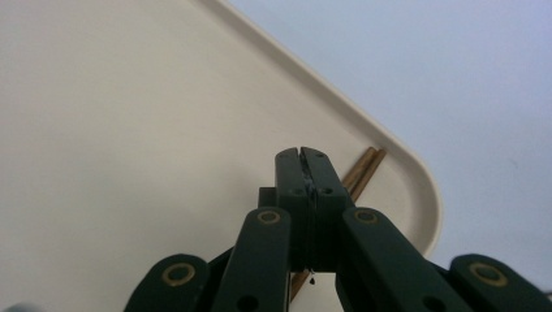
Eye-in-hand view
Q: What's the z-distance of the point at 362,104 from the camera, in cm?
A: Around 17.0cm
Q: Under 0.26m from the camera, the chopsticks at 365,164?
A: Yes
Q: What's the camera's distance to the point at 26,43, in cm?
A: Around 16.8cm
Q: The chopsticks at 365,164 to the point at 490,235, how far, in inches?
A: Around 3.1in
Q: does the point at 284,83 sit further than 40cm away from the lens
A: No
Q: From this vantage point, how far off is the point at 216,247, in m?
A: Around 0.144m
